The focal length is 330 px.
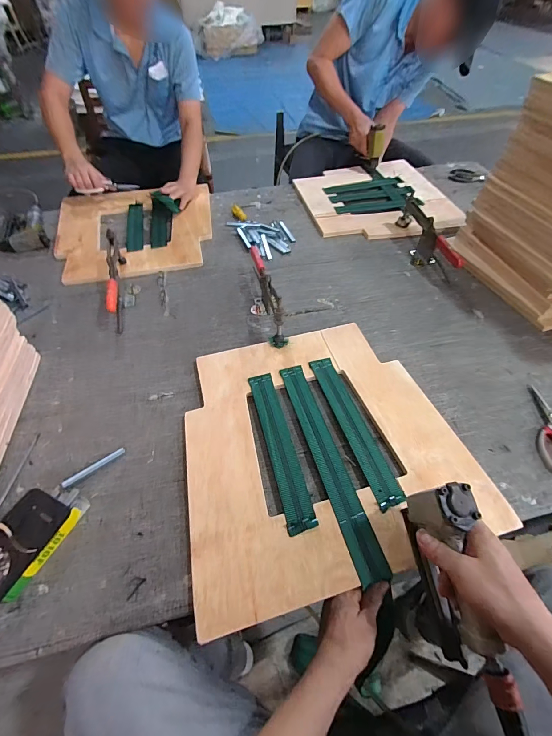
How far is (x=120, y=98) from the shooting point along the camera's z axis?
1.17 meters

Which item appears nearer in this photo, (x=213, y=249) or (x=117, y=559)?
(x=117, y=559)

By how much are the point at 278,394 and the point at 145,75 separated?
4.093 feet

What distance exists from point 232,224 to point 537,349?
87.9cm

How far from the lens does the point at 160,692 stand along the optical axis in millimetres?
384

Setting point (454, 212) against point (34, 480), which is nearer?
point (34, 480)

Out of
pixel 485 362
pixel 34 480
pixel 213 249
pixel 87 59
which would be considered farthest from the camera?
pixel 87 59

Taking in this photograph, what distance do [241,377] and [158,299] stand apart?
34.0 centimetres

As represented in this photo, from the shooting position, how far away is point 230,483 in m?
0.54

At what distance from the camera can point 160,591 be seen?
46.2 centimetres

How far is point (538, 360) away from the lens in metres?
0.71

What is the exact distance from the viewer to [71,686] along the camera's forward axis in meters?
0.40

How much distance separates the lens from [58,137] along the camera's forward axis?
3.535 feet

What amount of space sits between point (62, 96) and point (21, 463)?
121.1 cm

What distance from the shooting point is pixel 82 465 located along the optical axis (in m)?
0.57

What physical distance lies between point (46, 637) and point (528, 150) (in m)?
1.21

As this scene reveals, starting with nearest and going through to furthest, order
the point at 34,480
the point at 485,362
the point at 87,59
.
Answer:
1. the point at 34,480
2. the point at 485,362
3. the point at 87,59

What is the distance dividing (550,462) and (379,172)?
1.09m

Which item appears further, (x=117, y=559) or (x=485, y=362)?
(x=485, y=362)

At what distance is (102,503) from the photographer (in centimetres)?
53.2

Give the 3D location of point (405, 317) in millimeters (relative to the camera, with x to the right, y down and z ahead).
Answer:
(312, -123, 795)

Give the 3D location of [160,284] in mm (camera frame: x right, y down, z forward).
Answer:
(-303, -220, 865)

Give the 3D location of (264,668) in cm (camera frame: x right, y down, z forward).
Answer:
(-2.8, 70.2, 76.9)
